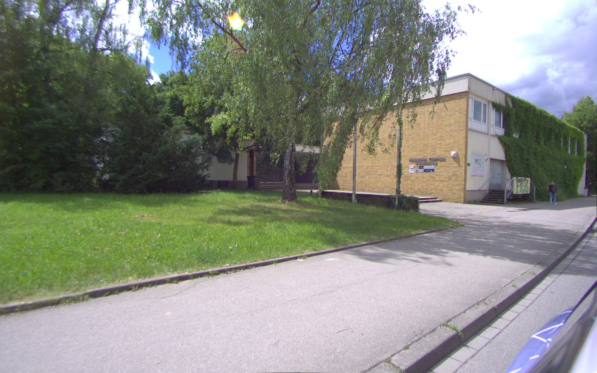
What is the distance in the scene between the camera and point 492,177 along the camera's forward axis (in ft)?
74.8

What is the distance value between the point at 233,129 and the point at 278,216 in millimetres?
8957

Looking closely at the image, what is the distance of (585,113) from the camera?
4424 cm

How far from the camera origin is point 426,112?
22.5m

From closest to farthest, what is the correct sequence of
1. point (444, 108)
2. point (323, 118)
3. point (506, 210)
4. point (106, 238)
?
point (106, 238), point (323, 118), point (506, 210), point (444, 108)

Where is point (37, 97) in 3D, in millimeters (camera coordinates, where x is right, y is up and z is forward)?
(-12302, 3933, 14761)

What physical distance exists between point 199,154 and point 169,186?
3.20 m

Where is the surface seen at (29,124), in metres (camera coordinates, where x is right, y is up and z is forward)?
(-11.47, 2.45, 13.36)

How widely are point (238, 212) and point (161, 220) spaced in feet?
9.02

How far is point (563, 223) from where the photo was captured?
10.9 meters

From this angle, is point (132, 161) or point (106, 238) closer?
point (106, 238)

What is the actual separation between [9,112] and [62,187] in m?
3.63

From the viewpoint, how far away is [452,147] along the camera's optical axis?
21.0m

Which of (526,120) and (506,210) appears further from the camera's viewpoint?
(526,120)

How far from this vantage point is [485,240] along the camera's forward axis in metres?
7.40

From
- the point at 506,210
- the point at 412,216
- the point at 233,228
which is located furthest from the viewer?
the point at 506,210

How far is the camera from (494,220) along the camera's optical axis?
11297 mm

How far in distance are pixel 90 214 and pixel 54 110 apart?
9.02m

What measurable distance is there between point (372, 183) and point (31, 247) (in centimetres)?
2402

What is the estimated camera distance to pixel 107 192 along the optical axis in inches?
599

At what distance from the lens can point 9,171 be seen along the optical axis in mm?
14164

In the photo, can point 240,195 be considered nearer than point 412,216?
No

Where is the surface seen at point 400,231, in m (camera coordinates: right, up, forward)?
(2.66, -1.17, 7.75)
